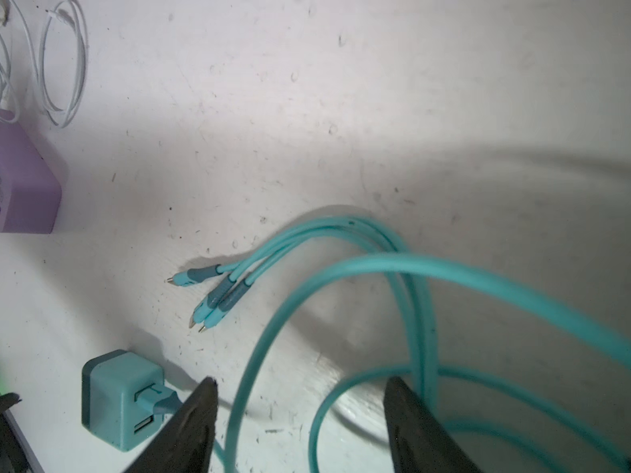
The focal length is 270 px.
To swap the purple power strip near (19, 186) and the teal plug near (129, 397), which way should someone at the camera slide the teal plug near (129, 397), right or left?

left

Which side should I shove the purple power strip near (19, 186) from, left or right, so it slides out of the frame across the closer side edge?

right

If a loop walks image rows from top to bottom, which of the purple power strip near (19, 186) or the teal plug near (129, 397) does it hit last?

the teal plug

Turned upside down by a half turn, would the image show the teal plug near (129, 397) in its right half?

yes

